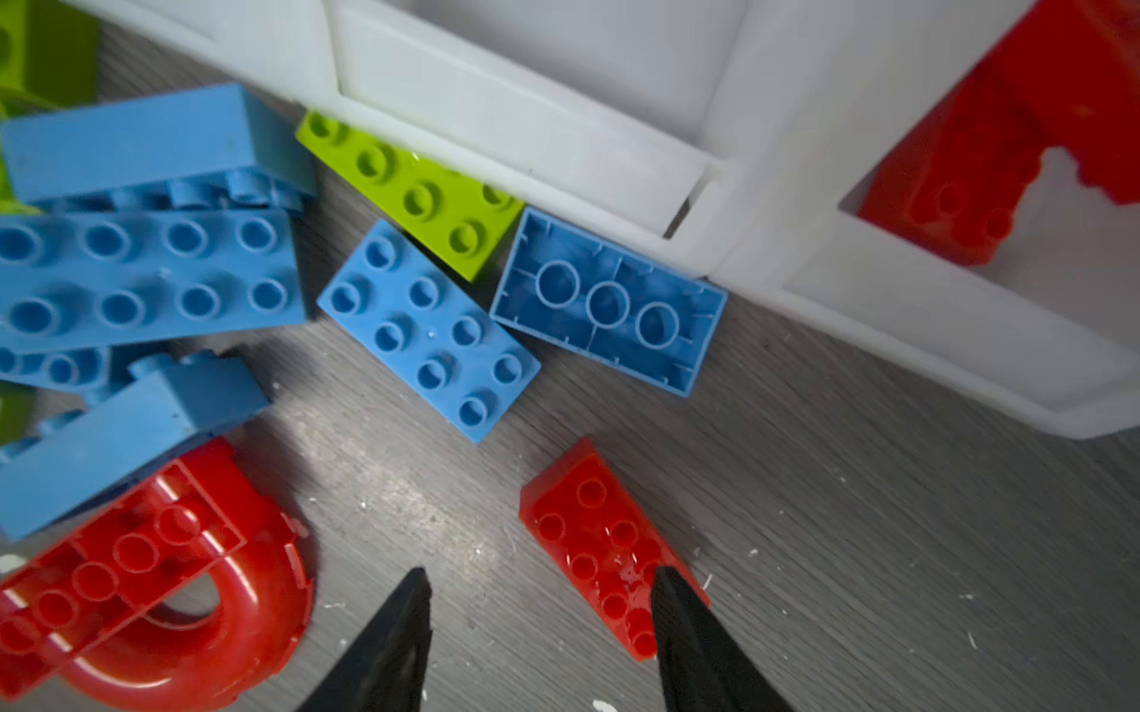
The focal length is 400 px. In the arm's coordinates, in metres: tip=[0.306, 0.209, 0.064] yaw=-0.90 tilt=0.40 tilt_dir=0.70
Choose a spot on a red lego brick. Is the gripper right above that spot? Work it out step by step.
Red lego brick: at (579, 512)
Going straight down, the gripper lands at: (543, 524)
Error right in the image ≈ 0.012 m
Error up in the image ≈ 0.002 m
Image right, in the arm's axes = (cos(yaw), sin(yaw)) = (cos(-0.90), sin(-0.90)) = (0.622, -0.783)
Image up, in the arm's axes = (-sin(yaw), cos(yaw)) = (0.783, 0.622)
Move = error right × image right + error up × image up = 0.012 × (0.622, -0.783) + 0.002 × (0.783, 0.622) = (0.009, -0.008) m
New position = tip + move = (0.306, 0.209) + (0.009, -0.008) = (0.315, 0.201) m
Length of the move = √(0.009² + (-0.008)²) = 0.012 m
Lined up (within 0.02 m)? 0.012 < 0.02, so yes
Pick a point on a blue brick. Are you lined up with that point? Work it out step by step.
Blue brick: at (389, 295)
Going straight down, the gripper lands at: (543, 524)
Error right in the image ≈ -0.045 m
Error up in the image ≈ 0.067 m
Image right, in the arm's axes = (cos(yaw), sin(yaw)) = (cos(-0.90), sin(-0.90)) = (0.622, -0.783)
Image up, in the arm's axes = (-sin(yaw), cos(yaw)) = (0.783, 0.622)
Move = error right × image right + error up × image up = -0.045 × (0.622, -0.783) + 0.067 × (0.783, 0.622) = (0.024, 0.077) m
New position = tip + move = (0.306, 0.209) + (0.024, 0.077) = (0.330, 0.286) m
Length of the move = √(0.024² + 0.077²) = 0.081 m
Lined up (within 0.02 m)? 0.081 ≥ 0.02, so no
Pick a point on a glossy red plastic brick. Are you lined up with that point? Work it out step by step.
Glossy red plastic brick: at (192, 515)
Going straight down, the gripper lands at: (543, 524)
Error right in the image ≈ -0.107 m
Error up in the image ≈ 0.003 m
Image right, in the arm's axes = (cos(yaw), sin(yaw)) = (cos(-0.90), sin(-0.90)) = (0.622, -0.783)
Image up, in the arm's axes = (-sin(yaw), cos(yaw)) = (0.783, 0.622)
Move = error right × image right + error up × image up = -0.107 × (0.622, -0.783) + 0.003 × (0.783, 0.622) = (-0.064, 0.086) m
New position = tip + move = (0.306, 0.209) + (-0.064, 0.086) = (0.242, 0.295) m
Length of the move = √((-0.064)² + 0.086²) = 0.107 m
Lined up (within 0.02 m)? 0.107 ≥ 0.02, so no
